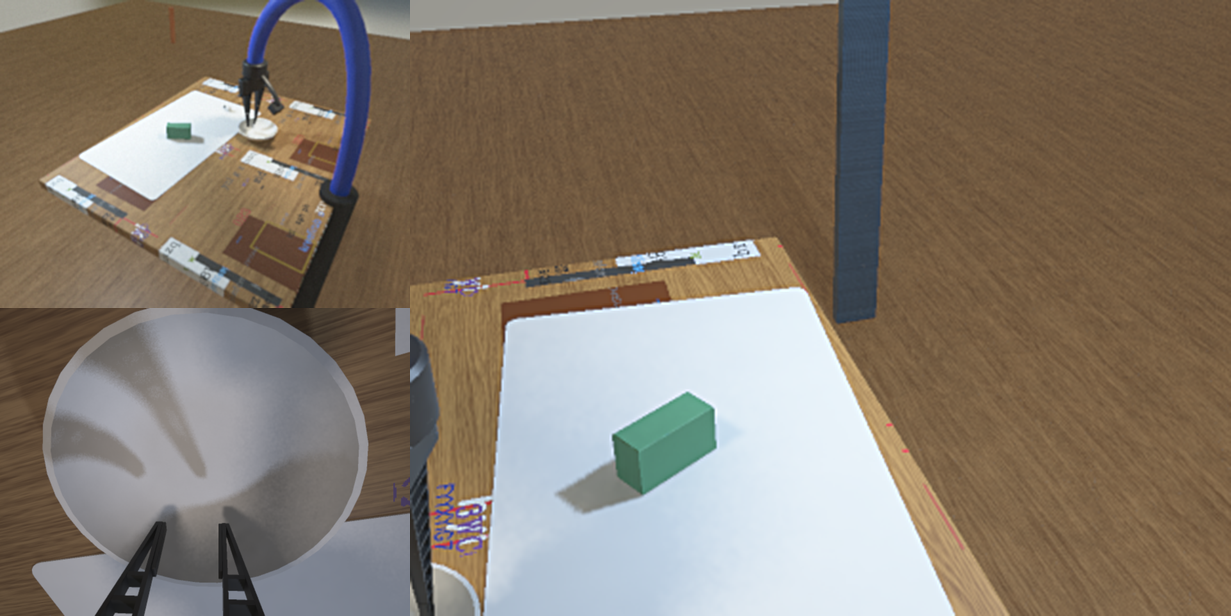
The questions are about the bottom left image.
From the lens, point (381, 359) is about 4in away.
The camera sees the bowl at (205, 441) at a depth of 5in.
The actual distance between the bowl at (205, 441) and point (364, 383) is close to 3in.
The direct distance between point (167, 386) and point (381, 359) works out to 3in.
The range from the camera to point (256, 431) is 5in.
